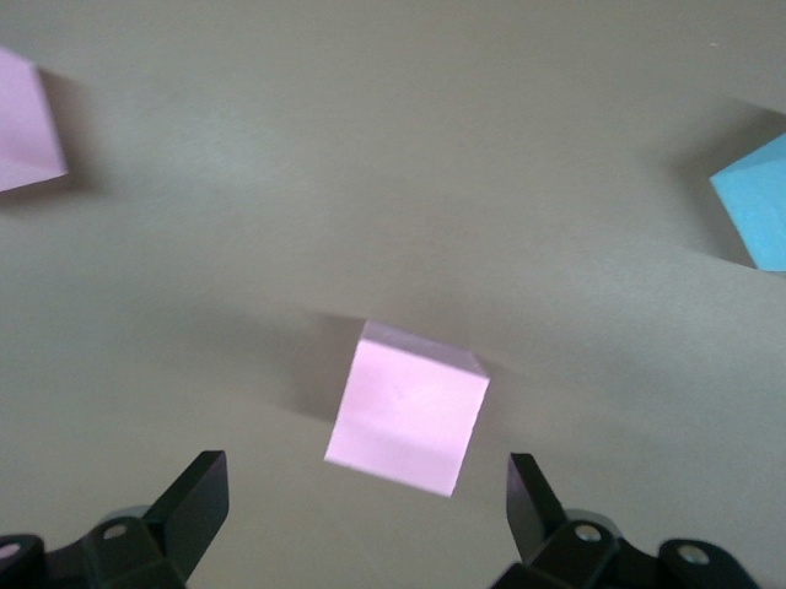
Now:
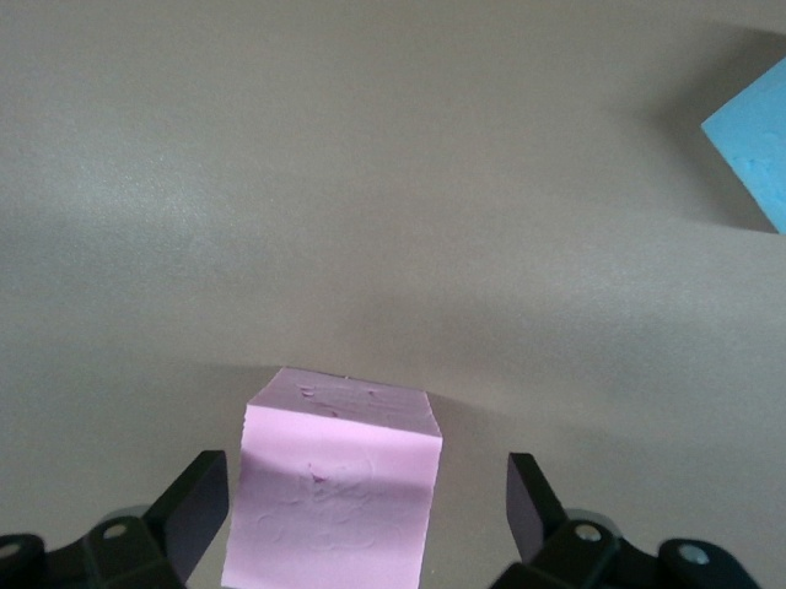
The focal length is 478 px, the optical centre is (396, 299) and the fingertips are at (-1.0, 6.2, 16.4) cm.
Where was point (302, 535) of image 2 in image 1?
[384, 432]
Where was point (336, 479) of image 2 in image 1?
[412, 397]
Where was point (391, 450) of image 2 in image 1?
[451, 383]
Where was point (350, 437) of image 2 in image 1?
[425, 369]
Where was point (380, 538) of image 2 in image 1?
[436, 442]
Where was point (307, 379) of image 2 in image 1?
[387, 330]
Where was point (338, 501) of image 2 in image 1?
[411, 413]
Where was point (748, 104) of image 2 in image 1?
[748, 168]
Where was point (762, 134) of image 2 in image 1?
[754, 193]
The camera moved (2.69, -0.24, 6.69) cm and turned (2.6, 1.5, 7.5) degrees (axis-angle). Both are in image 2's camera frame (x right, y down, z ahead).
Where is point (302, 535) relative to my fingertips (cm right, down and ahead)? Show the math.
In image 1: (384, 432)
Lens distortion: small
Corrected for the turn = (384, 432) rotated by (-2.6, -1.5, -7.5) degrees = (390, 457)
Disparity in x = 390 − 302 = 88 px
Pixels from centre = 390 − 396 = -6 px
Depth = (focal length × move right − pixels from centre × move ahead) / disparity = (478 × 2.69 − (-6) × 6.69) / 88 = (1285.82 − (-40.14)) / 88 = 1325.96 / 88 = 15.1 cm
Right of the camera = (x − centre x) × depth / focal length = (302 − 396) × 15.1 / 478 = -3.0 cm
Down from the camera = (y − centre y) × depth / focal length = (535 − 299) × 15.1 / 478 = 7.5 cm
From the fingertips = (right, down, depth) − fingertips = (-3.0, 7.5, 15.1) − (-1.0, 6.2, 16.4) = (-2.0, 1.3, -1.3) cm
If I closed now, would that point be between the fingertips? maybe
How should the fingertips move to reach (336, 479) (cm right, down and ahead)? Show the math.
In image 1: (412, 397)
Lens distortion: small
Corrected for the turn = (412, 397) rotated by (-2.6, -1.5, -7.5) degrees = (414, 418)
Disparity in x = 414 − 336 = 78 px
Pixels from centre = 414 − 396 = 18 px
Depth = (focal length × move right − pixels from centre × move ahead) / disparity = (478 × 2.69 − 18 × 6.69) / 78 = (1285.82 − 120.42) / 78 = 1165.4 / 78 = 14.9 cm
Right of the camera = (x − centre x) × depth / focal length = (336 − 396) × 14.9 / 478 = -1.9 cm
Down from the camera = (y − centre y) × depth / focal length = (479 − 299) × 14.9 / 478 = 5.6 cm
From the fingertips = (right, down, depth) − fingertips = (-1.9, 5.6, 14.9) − (-1.0, 6.2, 16.4) = (-0.9, -0.6, -1.5) cm
If I closed now, would that point be between the fingertips? yes
